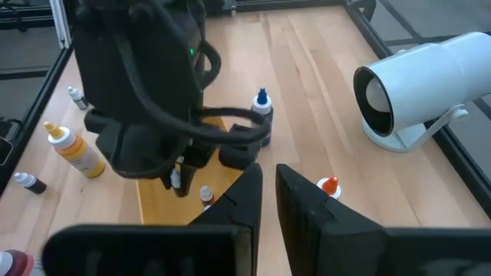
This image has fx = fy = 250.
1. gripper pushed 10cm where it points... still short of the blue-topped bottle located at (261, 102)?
yes
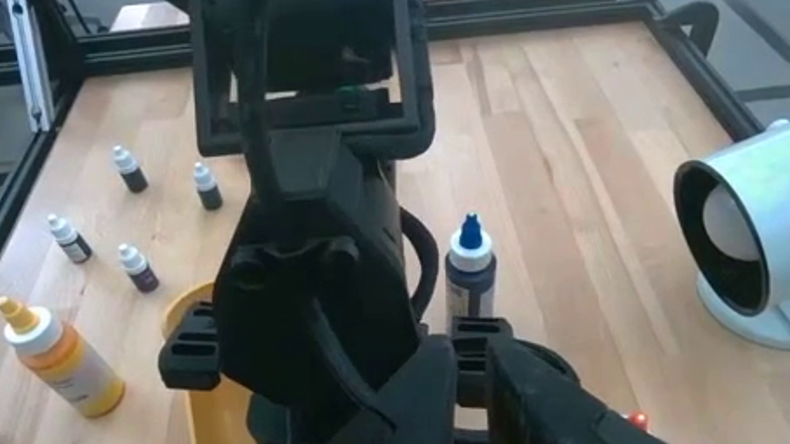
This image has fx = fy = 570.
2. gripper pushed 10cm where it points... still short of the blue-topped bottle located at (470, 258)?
yes
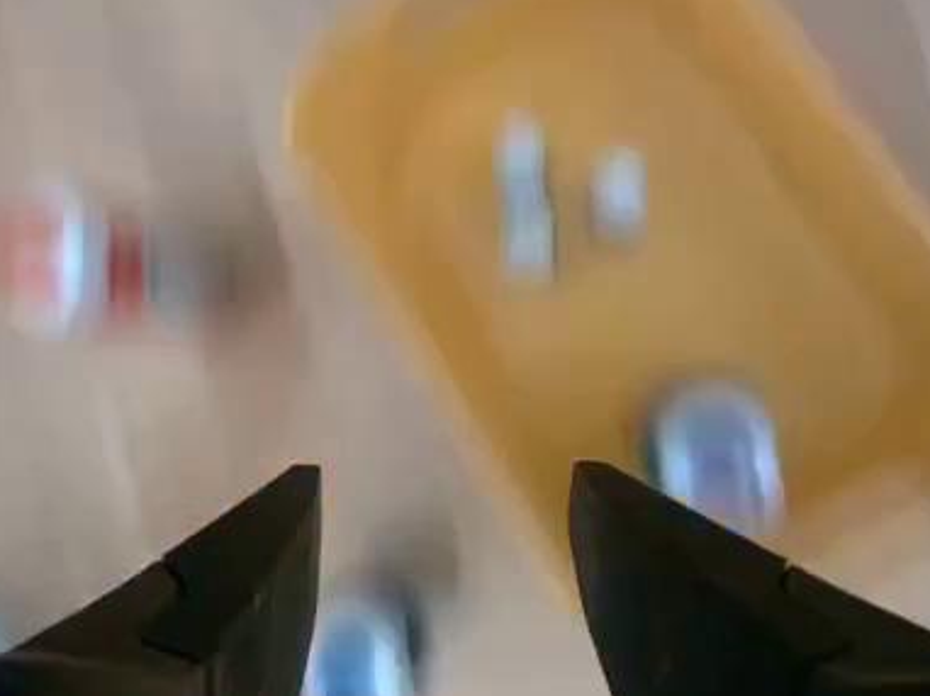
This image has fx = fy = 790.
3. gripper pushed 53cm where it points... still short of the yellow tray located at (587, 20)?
no
